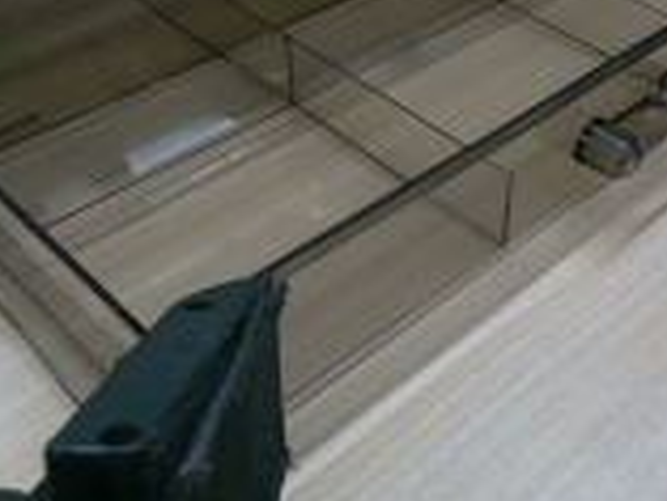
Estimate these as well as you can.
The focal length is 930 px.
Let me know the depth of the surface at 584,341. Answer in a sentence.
The surface at 584,341 lies at roughly 16.0 centimetres from the camera.
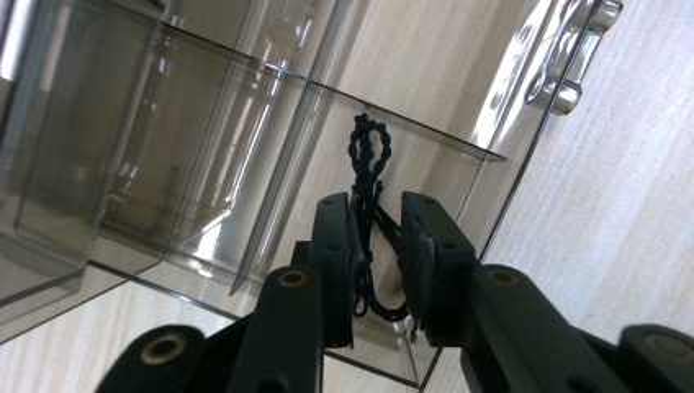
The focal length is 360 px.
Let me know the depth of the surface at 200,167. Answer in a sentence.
The surface at 200,167 lies at roughly 13.0 centimetres from the camera.
